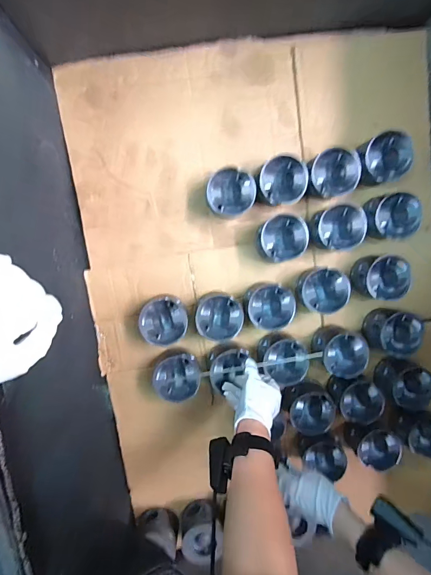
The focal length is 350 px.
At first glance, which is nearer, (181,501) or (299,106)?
(299,106)

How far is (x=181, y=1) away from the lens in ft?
1.845

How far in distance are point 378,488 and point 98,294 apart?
0.752m

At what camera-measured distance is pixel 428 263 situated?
2.421 feet

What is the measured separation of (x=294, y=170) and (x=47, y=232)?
43.5cm

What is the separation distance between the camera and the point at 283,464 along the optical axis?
2.202 ft

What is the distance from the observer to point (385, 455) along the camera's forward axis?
69.1 centimetres

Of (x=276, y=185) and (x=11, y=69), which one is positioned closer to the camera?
(x=11, y=69)

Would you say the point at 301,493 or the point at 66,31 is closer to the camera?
the point at 66,31

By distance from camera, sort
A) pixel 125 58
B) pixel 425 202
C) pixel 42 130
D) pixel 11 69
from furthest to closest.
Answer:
pixel 425 202
pixel 125 58
pixel 42 130
pixel 11 69

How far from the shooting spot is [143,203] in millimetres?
680

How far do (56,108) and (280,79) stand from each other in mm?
421

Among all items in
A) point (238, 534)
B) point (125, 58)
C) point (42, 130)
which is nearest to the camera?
point (238, 534)

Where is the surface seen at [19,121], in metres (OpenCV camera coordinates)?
(-0.278, -0.236, 0.491)

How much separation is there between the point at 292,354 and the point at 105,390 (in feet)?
1.266

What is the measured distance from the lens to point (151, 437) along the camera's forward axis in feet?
2.426

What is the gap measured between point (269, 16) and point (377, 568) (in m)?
0.896

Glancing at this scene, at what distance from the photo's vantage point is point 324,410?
0.676 meters

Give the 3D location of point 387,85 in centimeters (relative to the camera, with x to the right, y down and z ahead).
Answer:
(33.2, -38.9, 66.8)

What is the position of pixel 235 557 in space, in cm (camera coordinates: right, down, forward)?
(2.1, 28.6, 36.6)

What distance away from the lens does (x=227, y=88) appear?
0.650 m

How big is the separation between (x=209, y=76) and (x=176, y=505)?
0.888 m

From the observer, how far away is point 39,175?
53.5 centimetres
